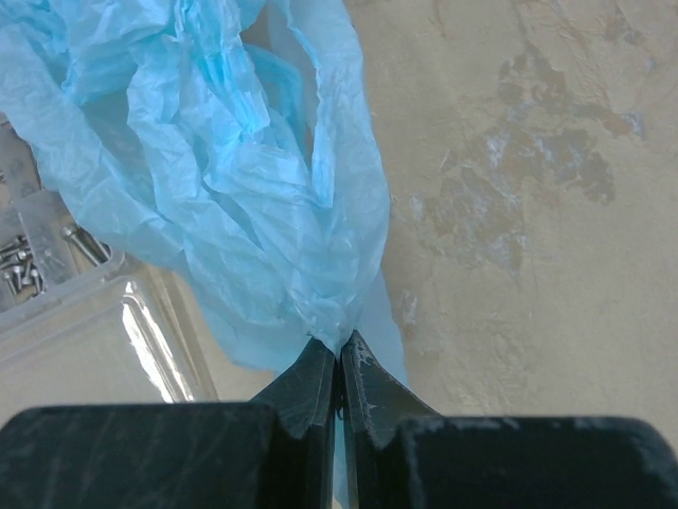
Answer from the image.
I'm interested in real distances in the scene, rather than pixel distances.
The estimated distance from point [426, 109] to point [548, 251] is 5.3 in.
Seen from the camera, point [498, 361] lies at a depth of 12.2 in.
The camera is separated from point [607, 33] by 13.4 in.
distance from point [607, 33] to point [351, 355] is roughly 14.0 in
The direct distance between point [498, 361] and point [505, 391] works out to 0.8 in.
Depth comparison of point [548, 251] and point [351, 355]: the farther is point [548, 251].
